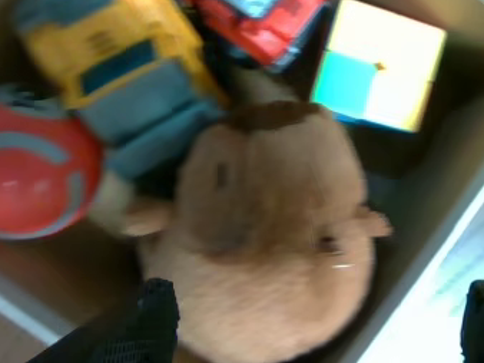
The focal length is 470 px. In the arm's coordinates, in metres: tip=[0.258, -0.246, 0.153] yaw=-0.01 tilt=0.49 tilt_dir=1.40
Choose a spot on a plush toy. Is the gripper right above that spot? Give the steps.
Plush toy: pixel (259, 248)
Where the gripper would land: (292, 243)
Error right in the image: about -0.011 m
Error up in the image: about -0.002 m
Image right, in the arm's axes = (cos(yaw), sin(yaw)) = (cos(-0.01), sin(-0.01)) = (1.000, -0.010)
Image up, in the arm's axes = (-sin(yaw), cos(yaw)) = (0.010, 1.000)
Move = error right * image right + error up * image up = -0.011 * (1.000, -0.010) + (-0.002) * (0.010, 1.000) = (-0.011, -0.002) m
New position = tip + move = (0.258, -0.246) + (-0.011, -0.002) = (0.247, -0.248) m
Length of the move = sqrt((-0.011)^2 + (-0.002)^2) = 0.011 m
Lined up (within 0.02 m)? 0.011 < 0.02, so yes
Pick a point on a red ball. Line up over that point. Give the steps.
Red ball: pixel (15, 155)
Where the gripper would land: (292, 243)
Error right in the image: about -0.097 m
Error up in the image: about 0.028 m
Image right, in the arm's axes = (cos(yaw), sin(yaw)) = (cos(-0.01), sin(-0.01)) = (1.000, -0.010)
Image up, in the arm's axes = (-sin(yaw), cos(yaw)) = (0.010, 1.000)
Move = error right * image right + error up * image up = -0.097 * (1.000, -0.010) + 0.028 * (0.010, 1.000) = (-0.097, 0.029) m
New position = tip + move = (0.258, -0.246) + (-0.097, 0.029) = (0.161, -0.217) m
Length of the move = sqrt((-0.097)^2 + 0.029^2) = 0.101 m
Lined up already (within 0.02 m)? 0.101 >= 0.02, so no
